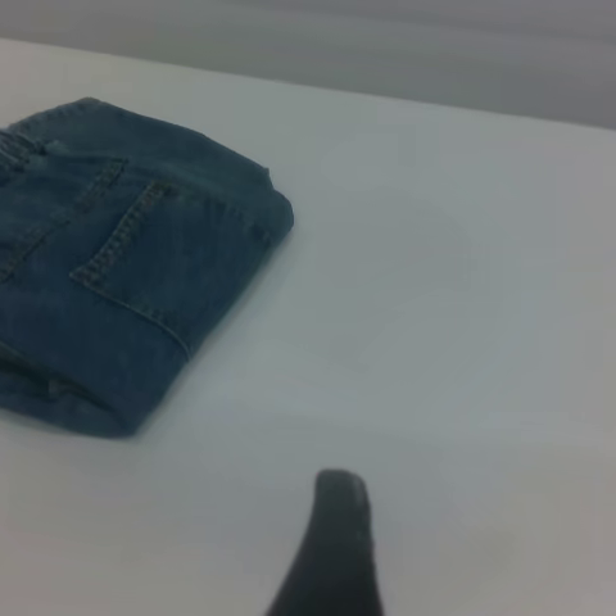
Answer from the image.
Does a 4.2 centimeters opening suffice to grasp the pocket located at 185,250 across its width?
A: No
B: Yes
A

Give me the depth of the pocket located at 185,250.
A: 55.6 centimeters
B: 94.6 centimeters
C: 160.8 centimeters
A

